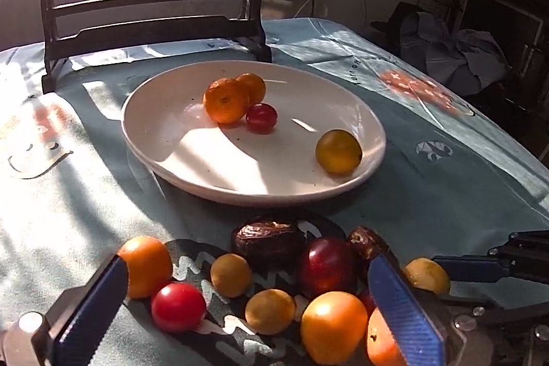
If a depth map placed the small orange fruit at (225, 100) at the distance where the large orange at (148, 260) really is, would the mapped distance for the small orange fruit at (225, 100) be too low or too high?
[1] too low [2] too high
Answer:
1
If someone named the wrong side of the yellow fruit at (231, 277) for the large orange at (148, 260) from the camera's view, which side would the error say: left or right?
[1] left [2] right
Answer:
2
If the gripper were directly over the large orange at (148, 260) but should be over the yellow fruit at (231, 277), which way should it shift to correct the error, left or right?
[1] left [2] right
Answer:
2
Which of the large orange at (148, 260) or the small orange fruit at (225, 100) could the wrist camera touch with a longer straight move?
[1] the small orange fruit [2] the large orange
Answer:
1
